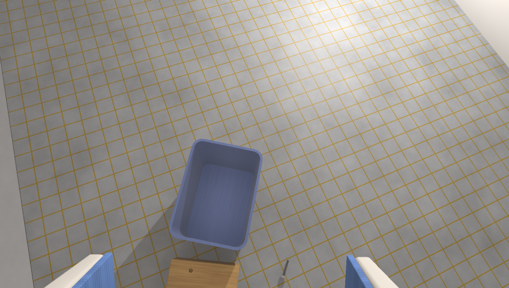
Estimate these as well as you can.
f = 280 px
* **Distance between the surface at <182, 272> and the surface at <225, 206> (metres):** 0.091 m
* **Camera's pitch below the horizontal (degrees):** 70 deg
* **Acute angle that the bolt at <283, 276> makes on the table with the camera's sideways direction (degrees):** 69 deg
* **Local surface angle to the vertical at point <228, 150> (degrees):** 0 deg
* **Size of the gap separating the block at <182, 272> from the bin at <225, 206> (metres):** 0.015 m
